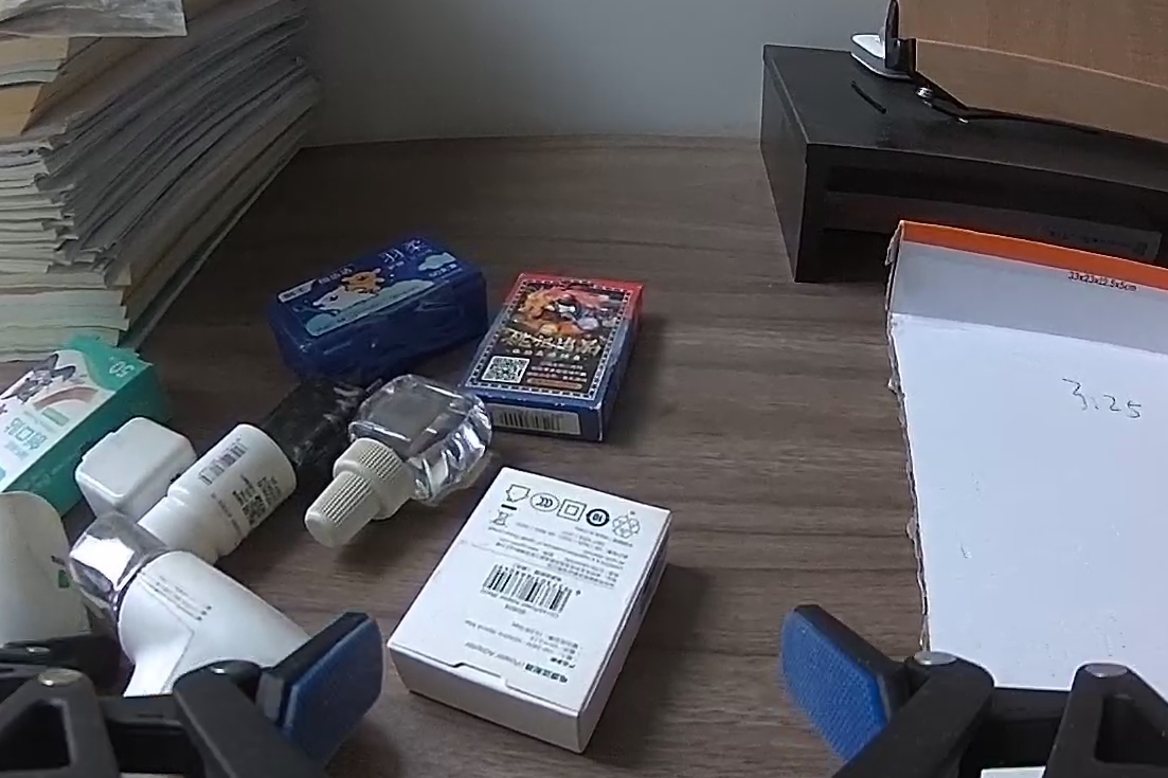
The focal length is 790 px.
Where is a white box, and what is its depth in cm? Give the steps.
Position in the image: (520, 629)
Opposite edges: (441, 560), (632, 640)
Apparent size = sqrt((632 - 441)^2 + (640 - 560)^2) = 207 px
True size: about 6.1 cm
Depth = focal length * true size / apparent size = 790 * 6.1 / 207 = 23.3 cm
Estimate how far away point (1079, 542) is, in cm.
25.1
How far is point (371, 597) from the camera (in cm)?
25.6
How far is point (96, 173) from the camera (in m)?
0.322
